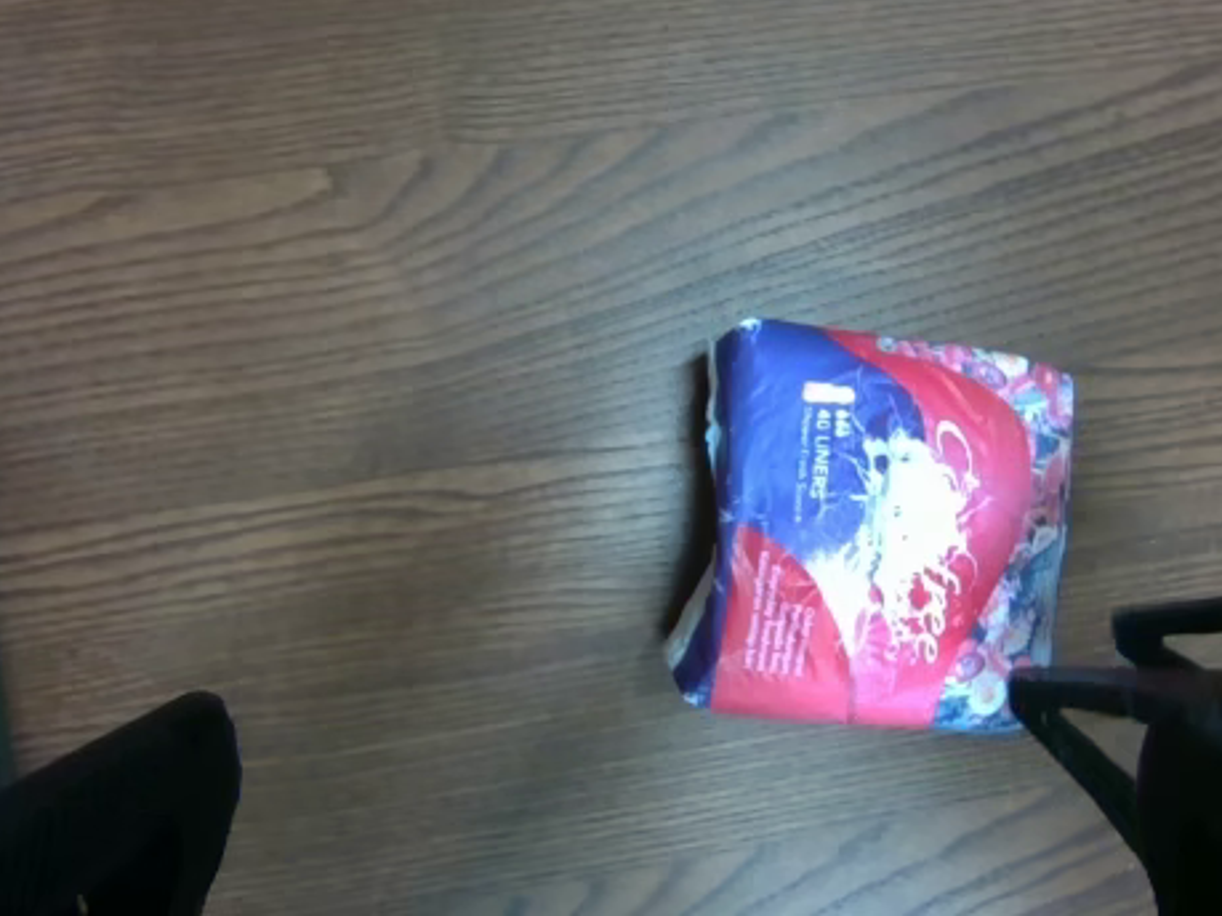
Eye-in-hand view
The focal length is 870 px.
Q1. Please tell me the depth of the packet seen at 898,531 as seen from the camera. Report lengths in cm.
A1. 28.1 cm

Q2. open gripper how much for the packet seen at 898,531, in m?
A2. 0.120 m

